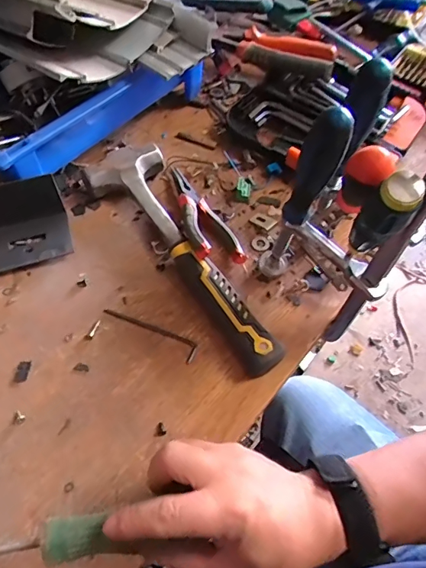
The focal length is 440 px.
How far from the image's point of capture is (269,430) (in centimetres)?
58.7

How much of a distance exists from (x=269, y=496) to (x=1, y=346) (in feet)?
0.909

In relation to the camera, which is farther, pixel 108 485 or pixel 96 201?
pixel 96 201

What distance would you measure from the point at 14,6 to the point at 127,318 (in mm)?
309

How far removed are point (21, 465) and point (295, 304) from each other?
0.283 meters

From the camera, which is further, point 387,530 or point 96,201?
point 96,201

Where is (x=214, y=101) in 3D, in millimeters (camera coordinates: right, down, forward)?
(3, -250, 597)

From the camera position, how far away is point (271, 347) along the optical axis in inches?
15.18

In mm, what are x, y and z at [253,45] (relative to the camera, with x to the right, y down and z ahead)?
(53, -318, 582)

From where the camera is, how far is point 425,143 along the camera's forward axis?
22.48 inches

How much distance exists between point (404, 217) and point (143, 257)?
27.2 cm

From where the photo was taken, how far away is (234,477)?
0.262 m

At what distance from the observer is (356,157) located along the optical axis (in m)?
0.290

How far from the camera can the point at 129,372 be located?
398 mm

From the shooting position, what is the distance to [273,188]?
1.704 feet

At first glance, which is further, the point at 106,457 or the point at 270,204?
the point at 270,204

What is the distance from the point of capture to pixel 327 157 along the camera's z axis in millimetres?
330

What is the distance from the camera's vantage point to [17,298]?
1.413 ft

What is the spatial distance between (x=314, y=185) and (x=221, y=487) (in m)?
0.235

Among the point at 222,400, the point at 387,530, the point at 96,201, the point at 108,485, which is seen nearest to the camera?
the point at 387,530

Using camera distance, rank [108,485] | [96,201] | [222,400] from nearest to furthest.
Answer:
[108,485]
[222,400]
[96,201]

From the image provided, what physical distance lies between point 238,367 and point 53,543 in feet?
0.653

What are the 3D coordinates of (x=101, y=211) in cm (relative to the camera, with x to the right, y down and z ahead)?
(-12.6, -8.2, 49.5)
